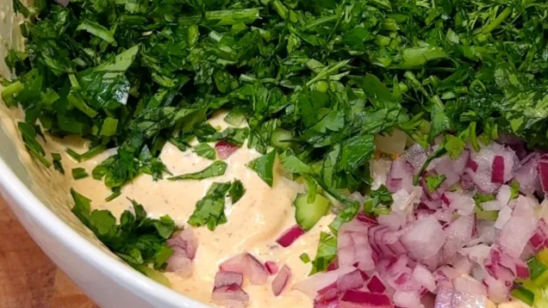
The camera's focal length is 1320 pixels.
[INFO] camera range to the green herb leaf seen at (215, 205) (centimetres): 33.6
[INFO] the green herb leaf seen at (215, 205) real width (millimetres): 9
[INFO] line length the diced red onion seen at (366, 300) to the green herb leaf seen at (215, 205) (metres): 0.048
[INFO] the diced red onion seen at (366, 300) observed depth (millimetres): 317
